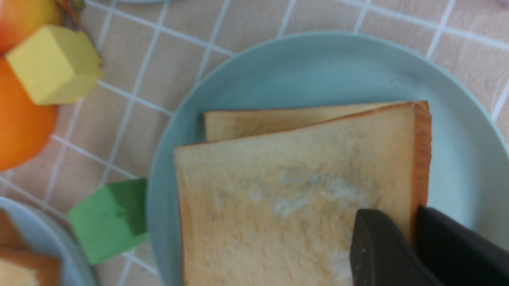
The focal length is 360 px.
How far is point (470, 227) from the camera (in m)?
0.177
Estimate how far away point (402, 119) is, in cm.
10.7
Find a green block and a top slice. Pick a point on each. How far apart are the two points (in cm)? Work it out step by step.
Green block: pixel (106, 217), depth ≈ 21.1 cm
Top slice: pixel (276, 188), depth ≈ 13.5 cm
Offset across the image ≈ 9.9 cm
Depth offset = 21.1 - 13.5 = 7.6 cm
Straight-line distance = √(offset across the image² + depth offset²) = √(9.9² + 7.6²) = 12.5 cm
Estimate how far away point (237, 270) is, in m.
0.145
